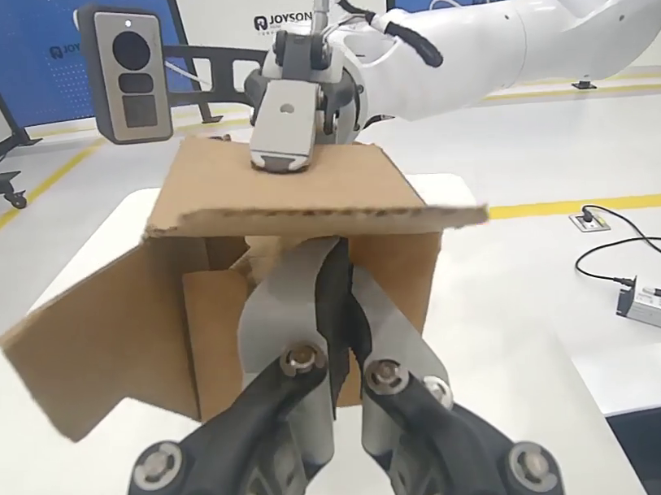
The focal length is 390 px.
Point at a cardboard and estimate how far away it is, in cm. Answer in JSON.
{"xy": [150, 327], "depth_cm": 11.2}
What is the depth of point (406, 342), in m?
0.10
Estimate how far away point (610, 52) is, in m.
0.38
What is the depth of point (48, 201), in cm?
215.3
